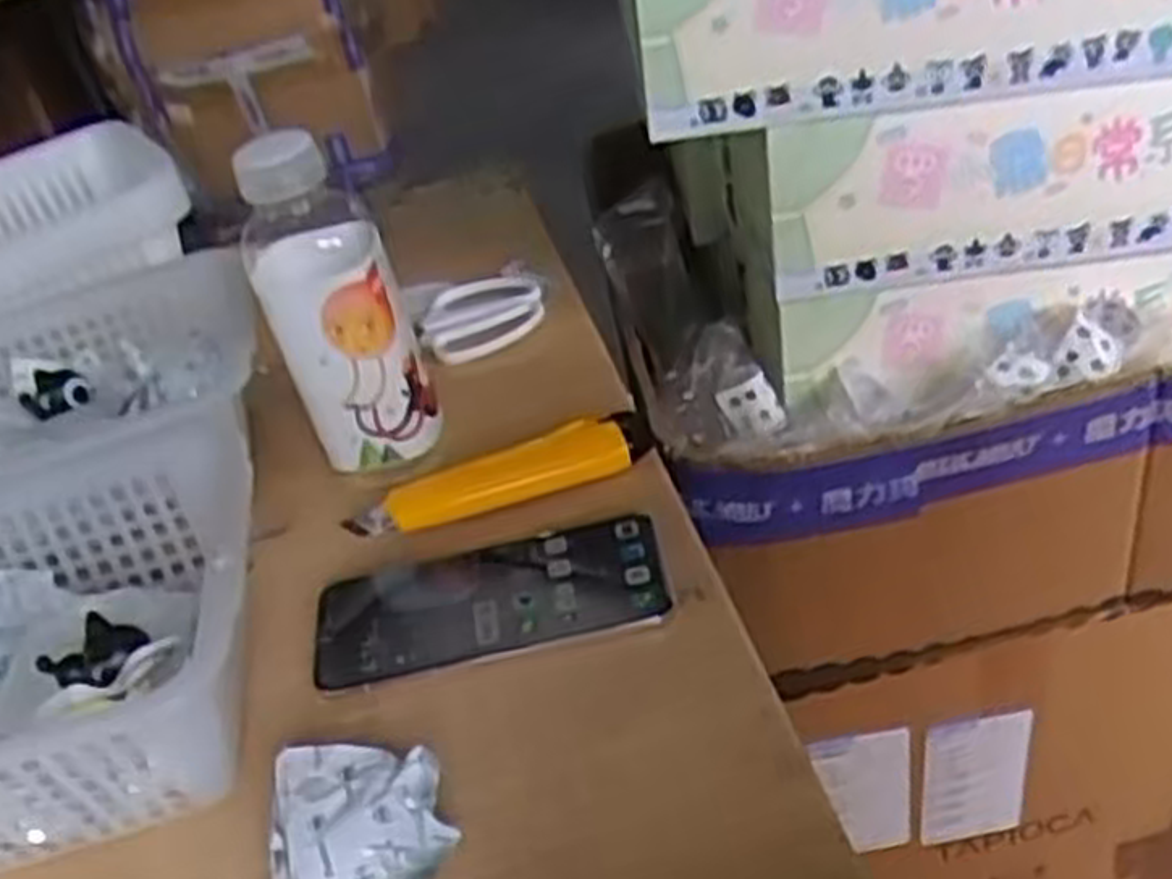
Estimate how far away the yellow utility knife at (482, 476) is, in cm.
62.4
